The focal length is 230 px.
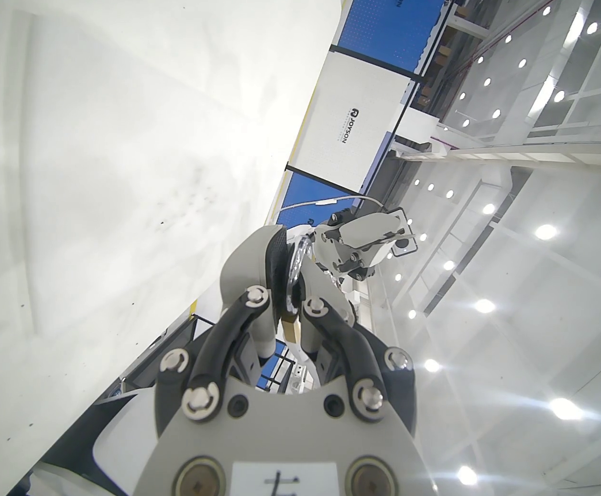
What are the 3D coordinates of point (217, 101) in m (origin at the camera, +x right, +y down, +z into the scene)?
(-0.084, -0.149, 0.225)

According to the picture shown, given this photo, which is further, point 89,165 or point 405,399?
point 89,165

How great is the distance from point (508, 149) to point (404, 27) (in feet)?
19.76

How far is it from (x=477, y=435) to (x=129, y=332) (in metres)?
7.95

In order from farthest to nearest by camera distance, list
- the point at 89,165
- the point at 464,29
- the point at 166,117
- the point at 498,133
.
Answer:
the point at 464,29 → the point at 498,133 → the point at 166,117 → the point at 89,165

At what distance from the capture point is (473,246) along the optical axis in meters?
6.66

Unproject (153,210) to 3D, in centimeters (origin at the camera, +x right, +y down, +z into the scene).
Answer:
(-13.8, -3.5, 20.7)

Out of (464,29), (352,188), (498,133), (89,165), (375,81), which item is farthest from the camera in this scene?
(464,29)

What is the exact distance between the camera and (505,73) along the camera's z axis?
6.38 metres

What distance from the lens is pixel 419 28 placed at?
2.24 m

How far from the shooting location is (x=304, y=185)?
10.590 feet

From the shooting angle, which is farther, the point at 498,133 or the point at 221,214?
the point at 498,133

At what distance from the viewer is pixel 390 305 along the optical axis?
7.51 metres

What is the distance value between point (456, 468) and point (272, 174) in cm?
772.0

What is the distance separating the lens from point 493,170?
672.6cm

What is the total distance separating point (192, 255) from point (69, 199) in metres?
0.21

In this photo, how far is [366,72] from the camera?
2538 mm

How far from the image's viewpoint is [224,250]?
459 mm

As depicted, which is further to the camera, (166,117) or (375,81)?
(375,81)

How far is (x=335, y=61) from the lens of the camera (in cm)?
256.9

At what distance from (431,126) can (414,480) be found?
27.846ft

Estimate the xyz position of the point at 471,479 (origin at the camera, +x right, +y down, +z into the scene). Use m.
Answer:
(3.805, 5.129, 4.604)

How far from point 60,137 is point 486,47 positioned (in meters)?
11.21
